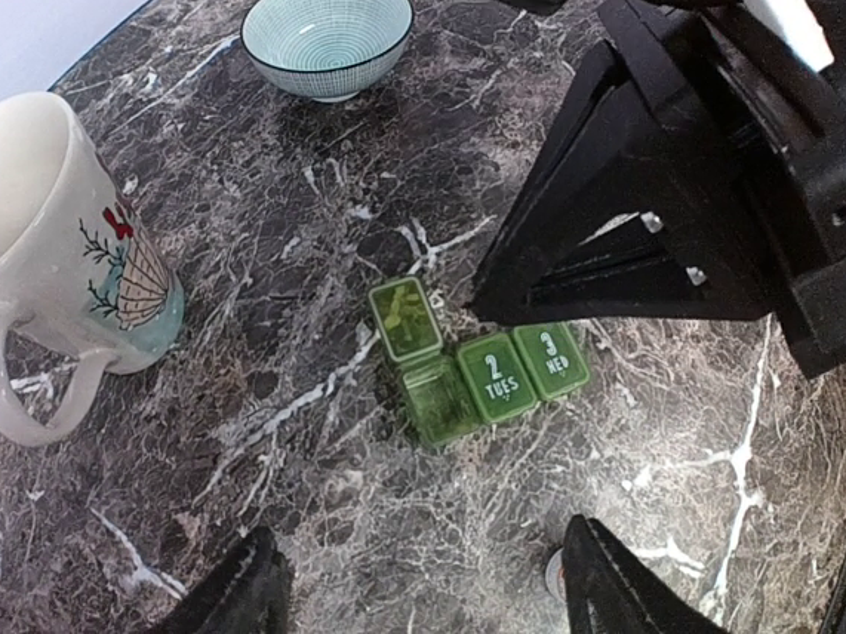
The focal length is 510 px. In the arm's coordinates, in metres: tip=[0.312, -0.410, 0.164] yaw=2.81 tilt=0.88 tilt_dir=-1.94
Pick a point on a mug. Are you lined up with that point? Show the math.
Mug: pixel (58, 262)
Going straight down, the gripper lands at: (411, 530)
Offset right in the image ≈ -0.130 m
Offset up in the image ≈ 0.081 m
Image right, in the arm's axes = (cos(yaw), sin(yaw)) = (cos(2.81), sin(2.81)) = (-0.946, 0.326)
Image up, in the arm's axes = (-sin(yaw), cos(yaw)) = (-0.326, -0.946)
Move = offset right × image right + offset up × image up = -0.130 × (-0.946, 0.326) + 0.081 × (-0.326, -0.946) = (0.097, -0.119) m
Target = tip + move = (0.312, -0.410) + (0.097, -0.119) = (0.409, -0.529) m
Length of the move = √(0.097² + (-0.119)²) = 0.154 m
Lined up (within 0.02 m)? 0.154 ≥ 0.02, so no
